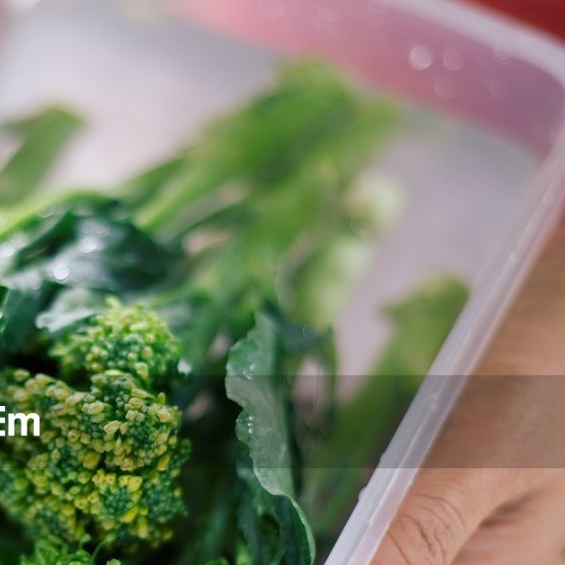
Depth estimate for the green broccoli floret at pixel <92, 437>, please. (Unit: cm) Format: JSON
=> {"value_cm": 31.5}
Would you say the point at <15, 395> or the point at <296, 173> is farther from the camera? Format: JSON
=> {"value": "point at <296, 173>"}
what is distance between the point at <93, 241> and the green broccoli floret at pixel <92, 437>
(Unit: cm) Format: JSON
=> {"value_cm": 6.7}
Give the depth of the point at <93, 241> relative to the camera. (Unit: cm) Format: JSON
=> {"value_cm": 36.6}
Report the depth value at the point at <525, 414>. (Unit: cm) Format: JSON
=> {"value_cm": 36.0}
